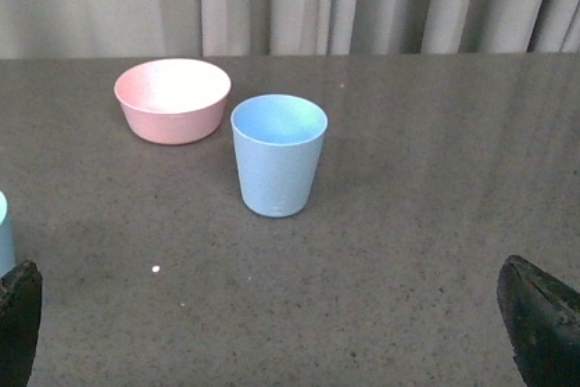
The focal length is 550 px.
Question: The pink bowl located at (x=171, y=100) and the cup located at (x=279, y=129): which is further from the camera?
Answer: the pink bowl

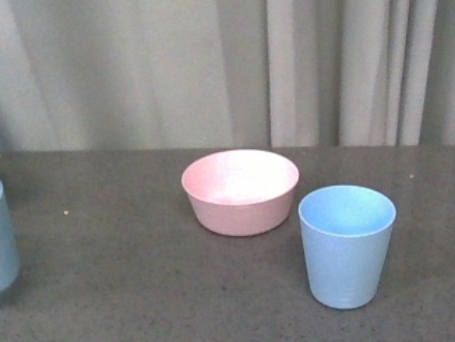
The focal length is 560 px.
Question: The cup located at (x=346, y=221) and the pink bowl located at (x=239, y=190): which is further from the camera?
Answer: the pink bowl

